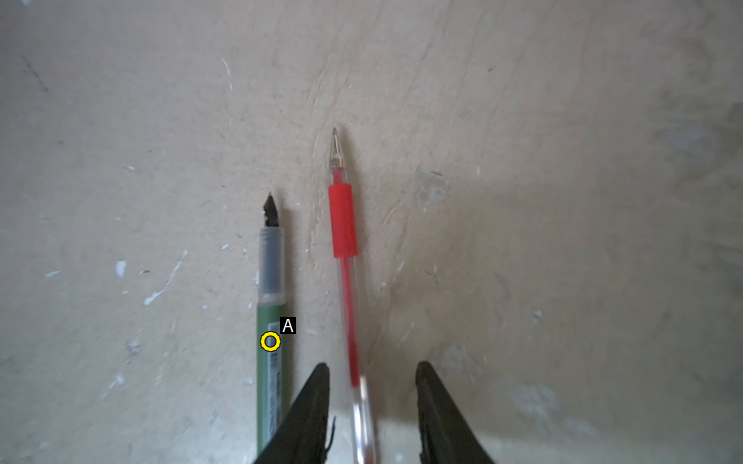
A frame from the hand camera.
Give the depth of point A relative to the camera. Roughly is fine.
Point A lies at roughly 4 inches from the camera.

